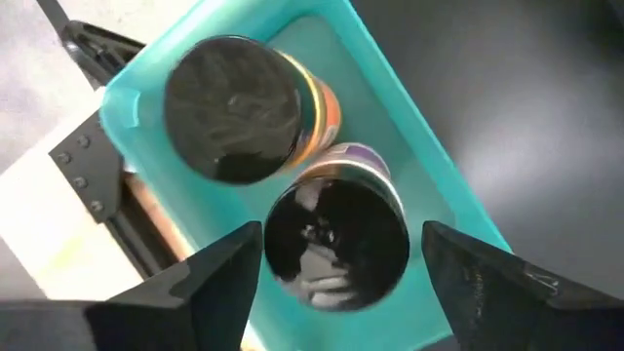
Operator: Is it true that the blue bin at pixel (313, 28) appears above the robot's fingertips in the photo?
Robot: yes
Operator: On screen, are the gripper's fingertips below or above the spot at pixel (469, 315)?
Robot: above
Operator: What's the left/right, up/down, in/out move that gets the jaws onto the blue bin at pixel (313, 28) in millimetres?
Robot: left 11 mm, up 76 mm, forward 114 mm
